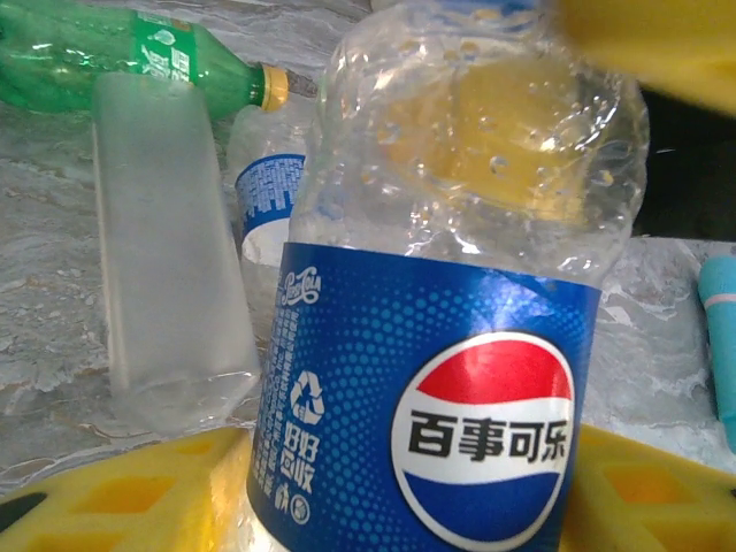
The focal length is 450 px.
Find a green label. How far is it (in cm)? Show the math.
Location: (165, 46)
Opposite edges: (134, 46), (195, 48)
Size in pixels = sqrt((195 - 134)^2 + (48 - 46)^2) = 61 px
Physical size ≈ 3.1 cm
Depth = focal length * physical size / size in pixels = 450 * 3.1 / 61 = 22.9 cm
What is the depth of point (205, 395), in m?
0.179
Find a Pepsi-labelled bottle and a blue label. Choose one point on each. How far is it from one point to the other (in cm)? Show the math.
Pepsi-labelled bottle: pixel (438, 235), depth ≈ 7.0 cm
Blue label: pixel (422, 399), depth ≈ 5.8 cm
Gap across the image ≈ 2.2 cm
Depth gap = 7.0 - 5.8 = 1.2 cm
Total distance = sqrt(gap across the image^2 + depth gap^2) = sqrt(2.2^2 + 1.2^2) = 2.5 cm
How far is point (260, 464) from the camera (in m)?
0.071
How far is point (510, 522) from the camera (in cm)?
5.9
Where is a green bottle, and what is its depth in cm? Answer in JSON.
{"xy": [58, 43], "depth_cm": 22.6}
